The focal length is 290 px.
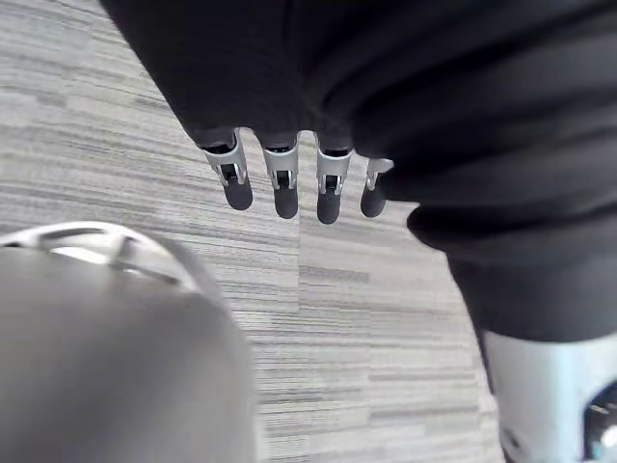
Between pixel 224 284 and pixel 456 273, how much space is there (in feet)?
1.536

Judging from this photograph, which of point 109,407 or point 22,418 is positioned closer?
point 22,418

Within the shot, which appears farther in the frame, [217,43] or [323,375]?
[323,375]

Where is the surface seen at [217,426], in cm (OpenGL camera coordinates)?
(-6.6, -11.4, -18.3)

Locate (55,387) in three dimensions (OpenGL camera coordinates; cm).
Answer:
(-10.7, -5.6, -11.4)

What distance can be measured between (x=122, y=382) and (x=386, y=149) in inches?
6.01

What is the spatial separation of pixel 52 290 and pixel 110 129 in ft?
1.476

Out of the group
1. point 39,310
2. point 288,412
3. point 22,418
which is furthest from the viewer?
point 288,412

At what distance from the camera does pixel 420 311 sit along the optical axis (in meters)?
0.616

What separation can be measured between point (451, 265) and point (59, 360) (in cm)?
16.4

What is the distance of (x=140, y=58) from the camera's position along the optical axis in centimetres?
7.0

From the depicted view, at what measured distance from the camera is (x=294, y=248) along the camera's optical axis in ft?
1.825

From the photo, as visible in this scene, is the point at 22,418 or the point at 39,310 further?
the point at 39,310

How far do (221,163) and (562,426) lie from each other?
0.155 metres

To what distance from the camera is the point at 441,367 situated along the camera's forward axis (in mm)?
599

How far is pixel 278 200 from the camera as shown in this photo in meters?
0.172

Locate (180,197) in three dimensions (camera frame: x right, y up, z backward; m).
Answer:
(-0.248, 0.083, -0.506)

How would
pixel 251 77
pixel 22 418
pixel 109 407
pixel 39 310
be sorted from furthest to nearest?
pixel 39 310
pixel 109 407
pixel 22 418
pixel 251 77

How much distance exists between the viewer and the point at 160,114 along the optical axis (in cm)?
52.7

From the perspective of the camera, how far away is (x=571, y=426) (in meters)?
0.084

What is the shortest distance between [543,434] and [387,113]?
4.09 inches

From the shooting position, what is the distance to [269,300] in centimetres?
51.7

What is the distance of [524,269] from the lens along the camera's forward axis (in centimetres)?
6.3
